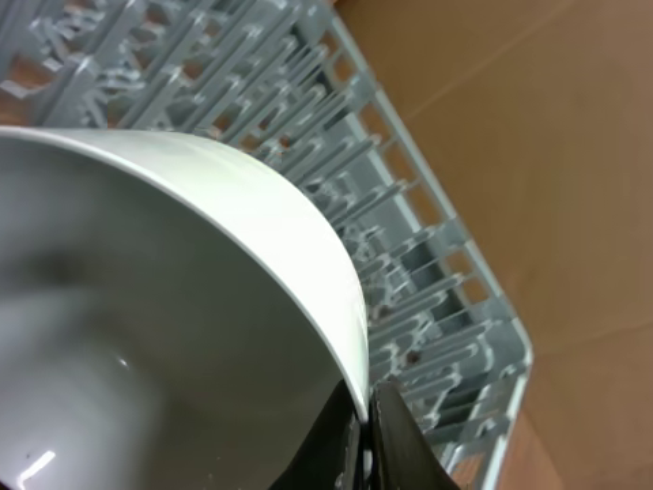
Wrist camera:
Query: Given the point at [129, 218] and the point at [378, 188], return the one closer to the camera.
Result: The point at [129, 218].
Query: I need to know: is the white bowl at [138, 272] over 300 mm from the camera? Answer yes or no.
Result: No.
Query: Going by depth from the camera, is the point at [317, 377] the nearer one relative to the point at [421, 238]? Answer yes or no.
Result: Yes.
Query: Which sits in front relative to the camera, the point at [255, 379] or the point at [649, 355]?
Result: The point at [255, 379].
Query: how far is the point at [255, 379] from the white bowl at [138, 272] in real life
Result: 53 mm.
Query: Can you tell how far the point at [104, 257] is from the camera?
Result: 147 mm.
